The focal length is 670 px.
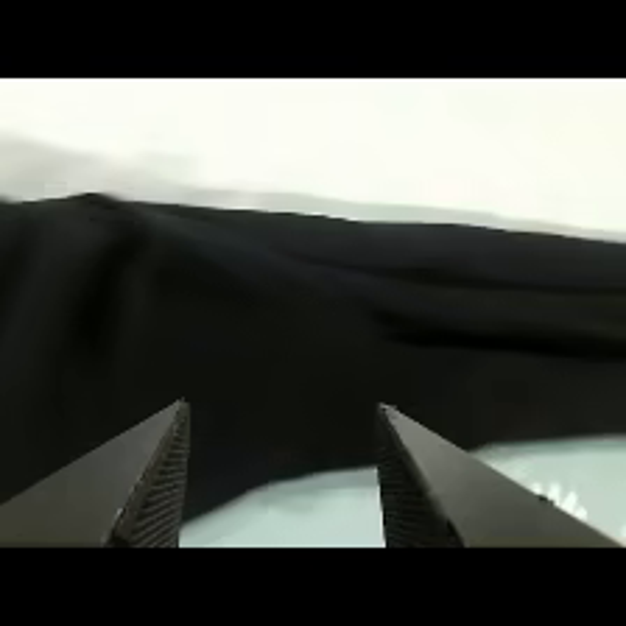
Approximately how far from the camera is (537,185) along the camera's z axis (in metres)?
0.510

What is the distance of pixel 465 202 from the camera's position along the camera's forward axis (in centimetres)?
47.3

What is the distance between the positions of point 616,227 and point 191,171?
372 millimetres

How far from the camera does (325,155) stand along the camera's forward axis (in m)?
0.415

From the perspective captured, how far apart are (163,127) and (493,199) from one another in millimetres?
249

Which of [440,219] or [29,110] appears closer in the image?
[29,110]

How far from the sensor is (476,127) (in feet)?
1.570

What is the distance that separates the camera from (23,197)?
32.9cm

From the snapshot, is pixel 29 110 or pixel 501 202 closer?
pixel 29 110

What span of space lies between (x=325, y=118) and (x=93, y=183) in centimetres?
15.1

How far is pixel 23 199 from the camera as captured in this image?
0.329 meters

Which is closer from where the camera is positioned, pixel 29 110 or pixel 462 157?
pixel 29 110

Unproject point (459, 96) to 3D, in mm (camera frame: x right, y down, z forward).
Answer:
(118, -159, 470)

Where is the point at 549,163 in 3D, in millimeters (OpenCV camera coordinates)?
(198, -124, 516)

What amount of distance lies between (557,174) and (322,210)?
8.62 inches

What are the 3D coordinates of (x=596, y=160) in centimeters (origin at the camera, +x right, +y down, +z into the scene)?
(24.7, -13.2, 54.4)

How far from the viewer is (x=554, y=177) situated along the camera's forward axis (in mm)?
519

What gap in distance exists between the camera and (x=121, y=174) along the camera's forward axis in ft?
1.157

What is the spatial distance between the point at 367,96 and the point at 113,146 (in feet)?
0.561

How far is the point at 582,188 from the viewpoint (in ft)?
1.754

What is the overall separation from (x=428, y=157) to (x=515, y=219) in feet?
0.295
